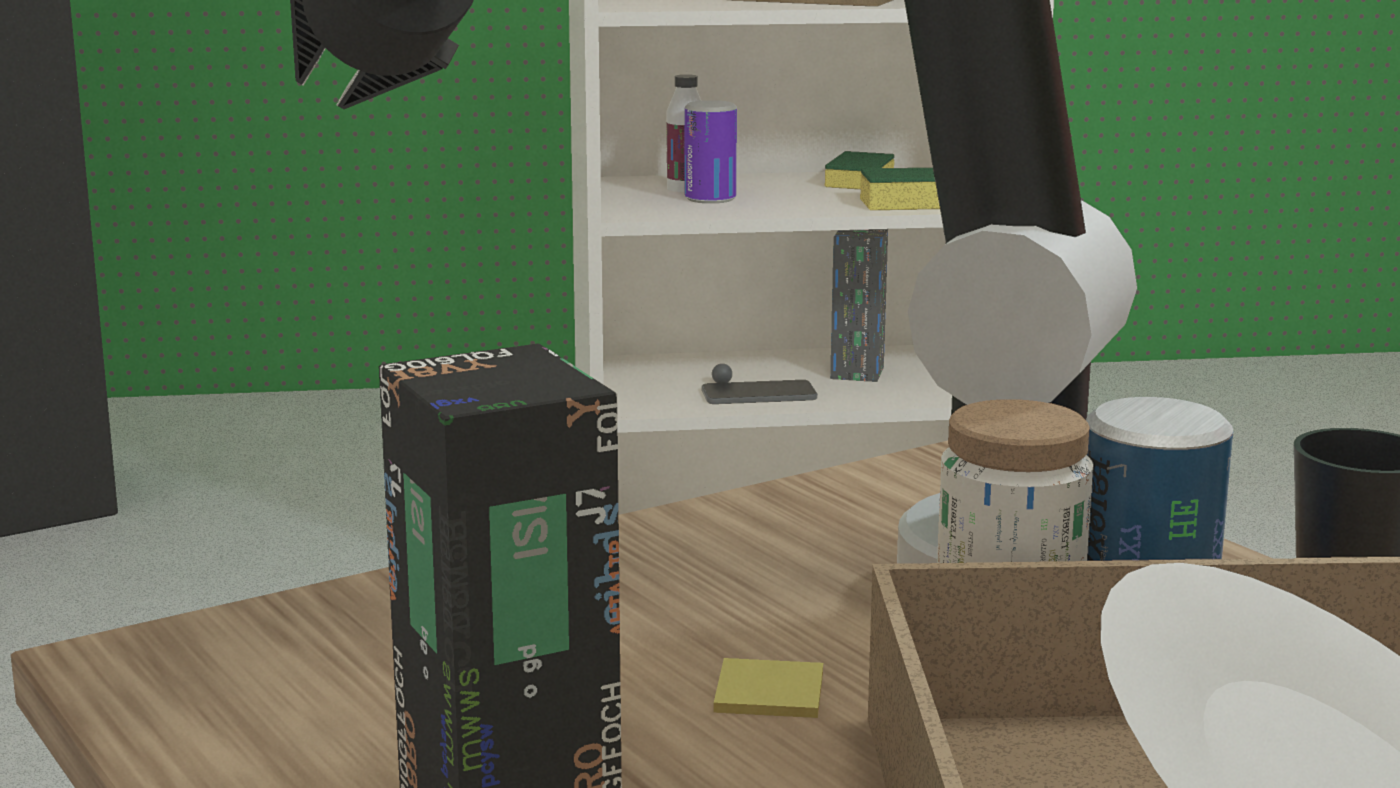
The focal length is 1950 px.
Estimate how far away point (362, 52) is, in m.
0.987
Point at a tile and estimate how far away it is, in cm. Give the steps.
Location: (769, 688)
Edge pixels: (718, 685), (820, 690)
Size in pixels = √((820 − 718)² + (690 − 685)²) = 102 px
Real size ≈ 4.7 cm
Depth = focal length × real size ÷ size in pixels = 1950 × 4.7 ÷ 102 = 89.9 cm
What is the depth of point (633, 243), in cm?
266.6
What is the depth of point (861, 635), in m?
0.955
